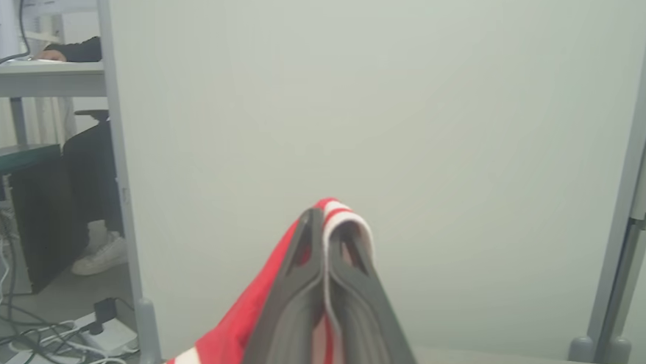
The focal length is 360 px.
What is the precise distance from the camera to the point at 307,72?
0.676 meters

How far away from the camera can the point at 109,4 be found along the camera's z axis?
0.705m

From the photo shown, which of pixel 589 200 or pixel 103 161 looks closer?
pixel 589 200

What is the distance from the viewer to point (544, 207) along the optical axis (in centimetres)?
65.8

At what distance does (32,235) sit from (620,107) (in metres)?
1.806

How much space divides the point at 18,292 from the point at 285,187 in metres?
1.307

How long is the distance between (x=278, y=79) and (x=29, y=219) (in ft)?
4.097

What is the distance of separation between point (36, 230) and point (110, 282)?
338 mm

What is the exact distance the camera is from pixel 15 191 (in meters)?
1.266

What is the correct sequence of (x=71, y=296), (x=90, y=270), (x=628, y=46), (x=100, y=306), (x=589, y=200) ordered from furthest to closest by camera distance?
(x=90, y=270) > (x=71, y=296) > (x=100, y=306) > (x=589, y=200) > (x=628, y=46)

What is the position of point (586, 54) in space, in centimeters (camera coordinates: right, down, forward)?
(44.5, -21.6, 59.3)

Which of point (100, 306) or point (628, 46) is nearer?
point (628, 46)

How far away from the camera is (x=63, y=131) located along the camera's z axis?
2.863m

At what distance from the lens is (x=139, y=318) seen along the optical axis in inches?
33.66

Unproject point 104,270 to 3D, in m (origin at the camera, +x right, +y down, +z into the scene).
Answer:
(-0.957, 0.387, 1.579)

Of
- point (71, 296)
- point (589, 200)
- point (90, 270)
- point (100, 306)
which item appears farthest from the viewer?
point (90, 270)

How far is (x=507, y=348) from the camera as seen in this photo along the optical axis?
2.376 ft

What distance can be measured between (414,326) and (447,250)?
0.183 meters

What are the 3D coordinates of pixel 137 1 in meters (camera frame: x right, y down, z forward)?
(-0.351, -0.342, 0.694)

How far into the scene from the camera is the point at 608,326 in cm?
69.6

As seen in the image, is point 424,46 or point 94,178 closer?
point 424,46

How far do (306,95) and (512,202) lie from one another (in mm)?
435

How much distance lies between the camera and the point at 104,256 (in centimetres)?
160.9
